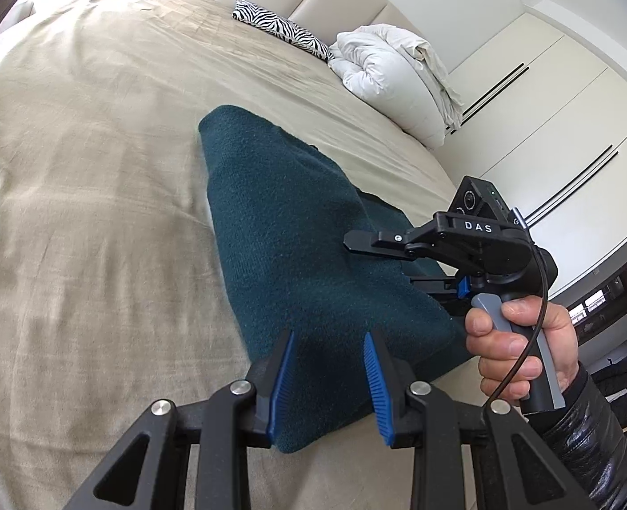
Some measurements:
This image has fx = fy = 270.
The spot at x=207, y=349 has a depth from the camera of 142 millimetres.
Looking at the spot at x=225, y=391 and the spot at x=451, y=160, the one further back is the spot at x=451, y=160.
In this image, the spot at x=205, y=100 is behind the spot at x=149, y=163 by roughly 101 millimetres.
